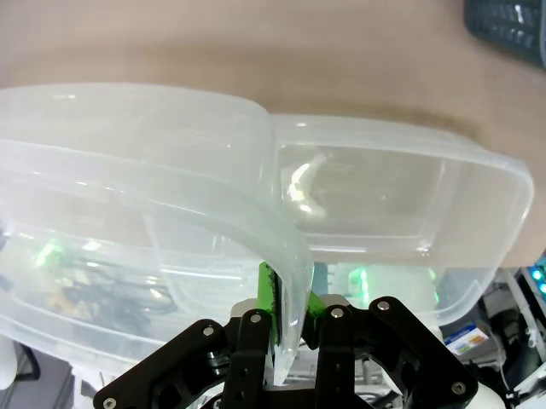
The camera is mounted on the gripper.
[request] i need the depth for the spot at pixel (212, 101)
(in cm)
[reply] Roughly 26.8 centimeters.
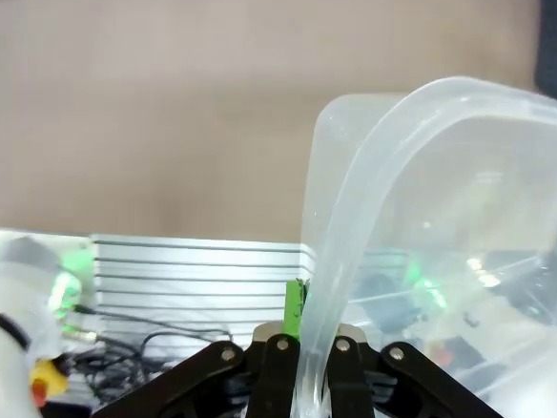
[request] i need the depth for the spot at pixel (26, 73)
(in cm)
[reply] Roughly 26.3 centimeters.
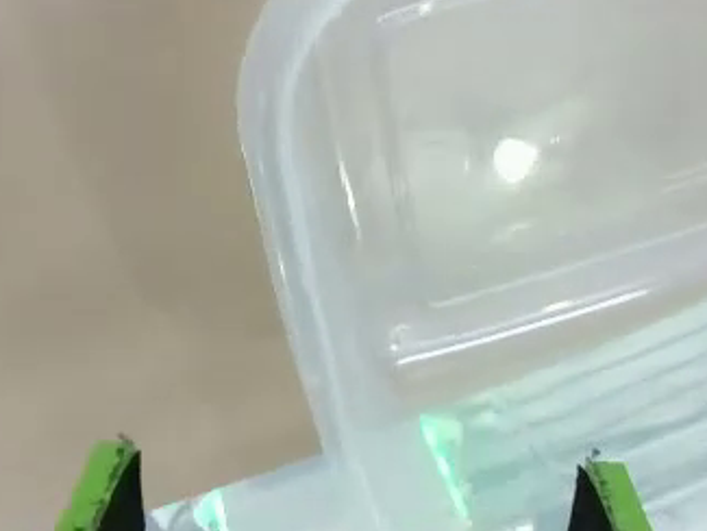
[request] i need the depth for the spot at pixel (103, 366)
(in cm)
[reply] Roughly 27.6 centimeters.
